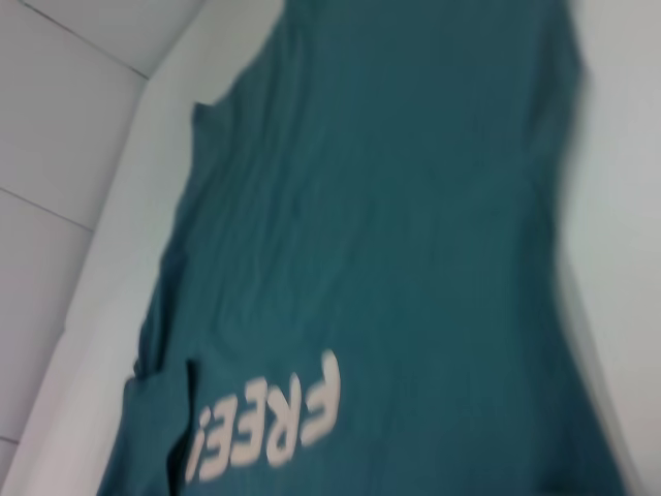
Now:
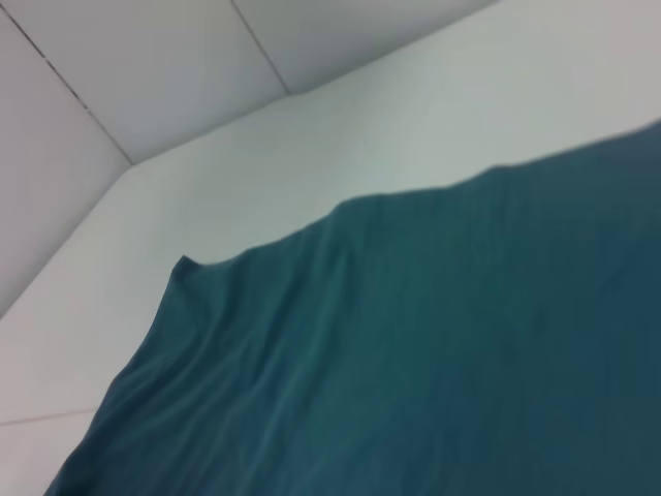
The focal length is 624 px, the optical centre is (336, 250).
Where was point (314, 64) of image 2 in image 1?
out of view
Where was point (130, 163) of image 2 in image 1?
[146, 79]
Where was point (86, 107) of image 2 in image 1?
[89, 44]
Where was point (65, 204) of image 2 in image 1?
[108, 130]
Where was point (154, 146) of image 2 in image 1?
[156, 54]
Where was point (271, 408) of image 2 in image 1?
[274, 151]
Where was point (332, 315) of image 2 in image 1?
[299, 74]
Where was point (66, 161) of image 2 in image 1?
[93, 95]
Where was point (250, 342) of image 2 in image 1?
[253, 126]
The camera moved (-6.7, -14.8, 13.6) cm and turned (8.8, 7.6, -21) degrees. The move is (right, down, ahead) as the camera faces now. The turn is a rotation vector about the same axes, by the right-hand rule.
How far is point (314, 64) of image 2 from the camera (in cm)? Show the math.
Same point in image 1: out of view, so can't triangulate
Depth by eye ≈ 93.0 cm
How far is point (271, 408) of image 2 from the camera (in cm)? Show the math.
Same point in image 1: (274, 151)
Lens distortion: small
Corrected for the turn = (274, 151) rotated by (-8.8, -7.6, 21) degrees = (215, 214)
Shift in y = 214 - 408 = -194 px
Pixels from centre = 214 - 250 = -36 px
Depth = (focal length * move down - pixels from centre * move ahead) / shift = (624 * (-14.8) - (-36) * 13.6) / (-194) = (-9235.2 - (-489.6)) / (-194) = -8745.6 / (-194) = 45.1 cm
